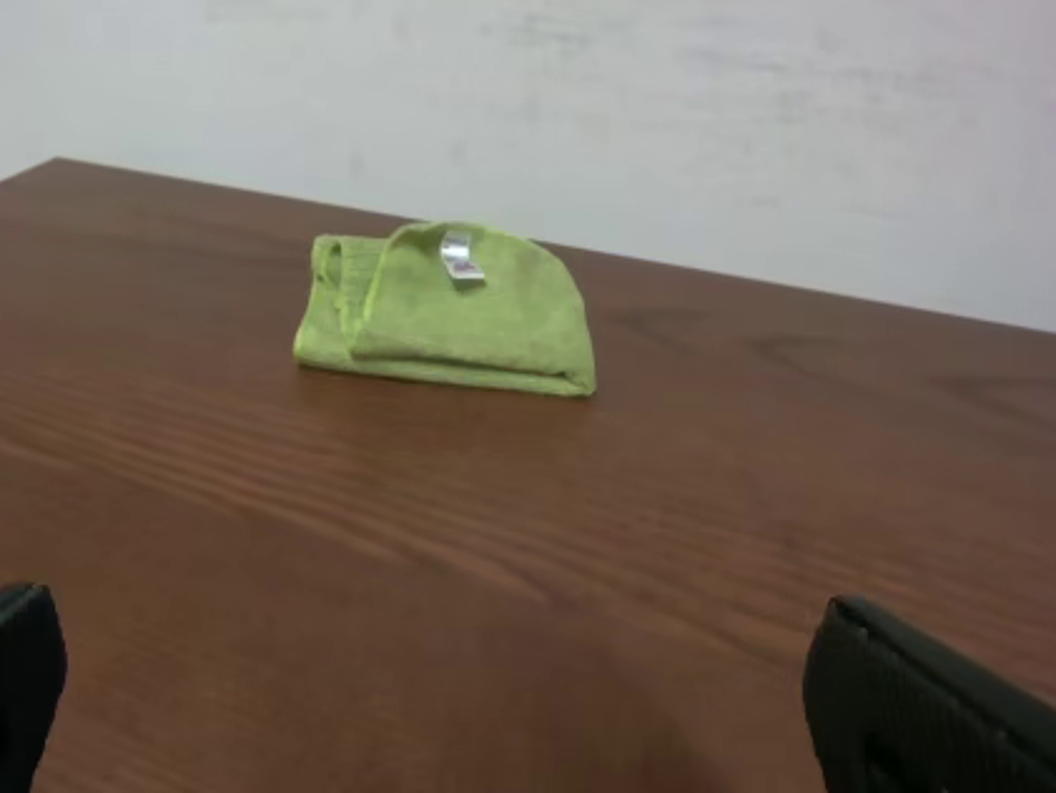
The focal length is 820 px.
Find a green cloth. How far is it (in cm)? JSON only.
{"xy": [405, 324], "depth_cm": 45.5}
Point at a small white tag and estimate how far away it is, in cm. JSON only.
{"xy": [460, 264], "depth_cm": 49.2}
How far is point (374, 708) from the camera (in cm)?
28.0
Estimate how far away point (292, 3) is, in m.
0.649
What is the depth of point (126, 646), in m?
0.296
